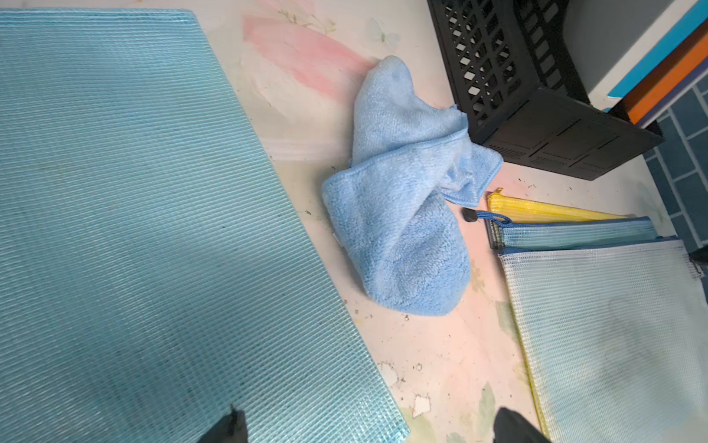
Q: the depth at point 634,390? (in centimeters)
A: The camera is 29.0 centimeters from point 634,390.
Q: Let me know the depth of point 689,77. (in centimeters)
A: 28.8 centimeters, roughly.
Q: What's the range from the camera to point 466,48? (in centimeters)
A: Looks like 34.6 centimeters.
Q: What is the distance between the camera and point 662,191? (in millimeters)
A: Its depth is about 563 millimeters.
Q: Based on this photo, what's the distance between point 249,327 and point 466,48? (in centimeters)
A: Looks like 35.5 centimeters.
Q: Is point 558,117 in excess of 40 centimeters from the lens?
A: Nope
